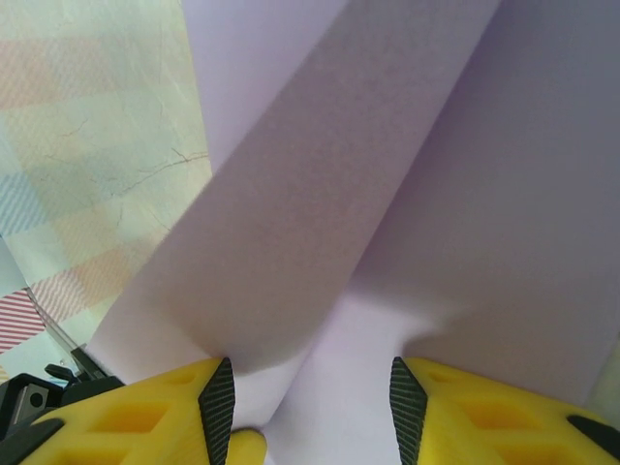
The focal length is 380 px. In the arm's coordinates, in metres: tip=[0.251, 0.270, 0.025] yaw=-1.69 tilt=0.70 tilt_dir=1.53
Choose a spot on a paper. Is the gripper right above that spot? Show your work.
Paper: at (387, 145)
Spot straight below the gripper: (349, 339)
Offset right in the image ≈ 0.007 m
Offset up in the image ≈ 0.055 m
Image right, in the arm's axes = (cos(yaw), sin(yaw)) = (cos(-1.69), sin(-1.69)) = (-0.119, -0.993)
Image up, in the arm's axes = (-sin(yaw), cos(yaw)) = (0.993, -0.119)
Move = offset right × image right + offset up × image up = 0.007 × (-0.119, -0.993) + 0.055 × (0.993, -0.119) = (0.054, -0.013) m
Goal = tip + move = (0.251, 0.270) + (0.054, -0.013) = (0.305, 0.257) m
Distance to move = √(0.054² + (-0.013)²) = 0.056 m
Lined up (within 0.02 m)? 0.056 ≥ 0.02, so no
